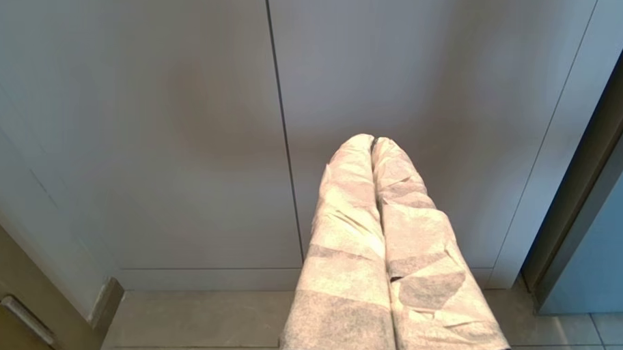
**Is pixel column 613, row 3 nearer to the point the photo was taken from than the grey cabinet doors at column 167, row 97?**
yes

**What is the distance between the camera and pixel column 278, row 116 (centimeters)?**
about 75.3 centimeters

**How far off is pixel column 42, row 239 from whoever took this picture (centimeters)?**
about 85.7 centimeters

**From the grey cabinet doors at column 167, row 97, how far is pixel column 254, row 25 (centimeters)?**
about 19.5 centimeters

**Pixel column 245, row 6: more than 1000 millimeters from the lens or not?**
no

